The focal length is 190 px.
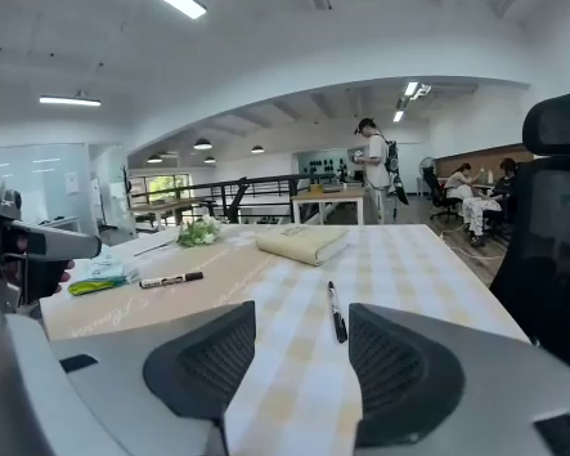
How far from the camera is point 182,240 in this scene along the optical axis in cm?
66.5

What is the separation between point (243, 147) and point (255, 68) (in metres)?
2.73

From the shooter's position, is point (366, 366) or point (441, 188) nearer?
point (366, 366)

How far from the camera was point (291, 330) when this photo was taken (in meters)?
0.26

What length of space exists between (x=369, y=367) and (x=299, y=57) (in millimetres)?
3361

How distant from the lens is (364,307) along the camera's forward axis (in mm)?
95

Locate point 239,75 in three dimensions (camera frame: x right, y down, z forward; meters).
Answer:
(-0.797, -2.516, 2.665)

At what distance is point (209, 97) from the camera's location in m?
3.00

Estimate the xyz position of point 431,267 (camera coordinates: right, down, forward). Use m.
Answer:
(0.317, 0.092, 0.358)

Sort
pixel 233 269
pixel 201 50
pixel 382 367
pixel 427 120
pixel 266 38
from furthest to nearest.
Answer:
1. pixel 427 120
2. pixel 201 50
3. pixel 266 38
4. pixel 233 269
5. pixel 382 367

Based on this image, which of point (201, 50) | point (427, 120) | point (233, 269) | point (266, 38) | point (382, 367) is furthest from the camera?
point (427, 120)

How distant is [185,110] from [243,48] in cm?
164.2

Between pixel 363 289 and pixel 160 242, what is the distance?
2.580 feet

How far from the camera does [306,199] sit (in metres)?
2.21

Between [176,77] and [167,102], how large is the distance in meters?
0.56

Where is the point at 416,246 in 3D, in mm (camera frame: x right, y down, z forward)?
(363, 58, 476)

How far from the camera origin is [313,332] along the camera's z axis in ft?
0.82

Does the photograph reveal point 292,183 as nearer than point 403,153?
Yes

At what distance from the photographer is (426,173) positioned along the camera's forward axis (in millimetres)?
3386

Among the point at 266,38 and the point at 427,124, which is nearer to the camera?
the point at 266,38

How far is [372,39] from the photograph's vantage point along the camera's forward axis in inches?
70.47

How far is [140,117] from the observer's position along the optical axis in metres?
3.86

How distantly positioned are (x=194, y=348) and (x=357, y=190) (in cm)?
255.2
